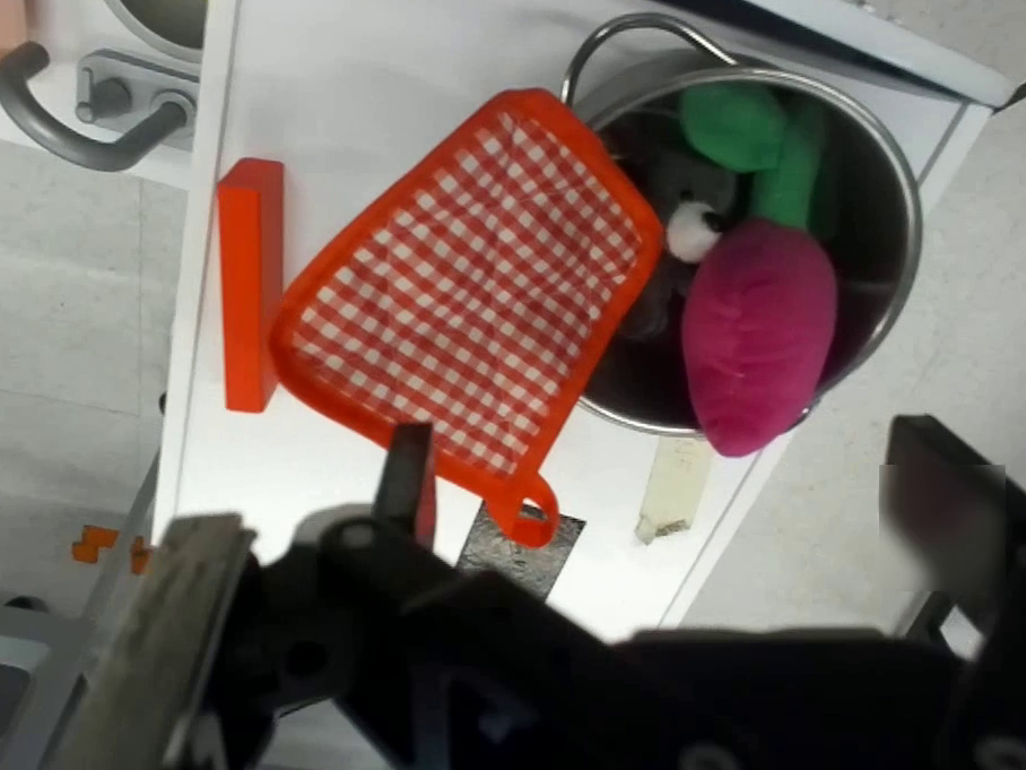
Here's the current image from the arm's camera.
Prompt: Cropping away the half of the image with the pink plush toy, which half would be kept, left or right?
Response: Left

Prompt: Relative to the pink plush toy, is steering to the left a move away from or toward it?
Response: Away from

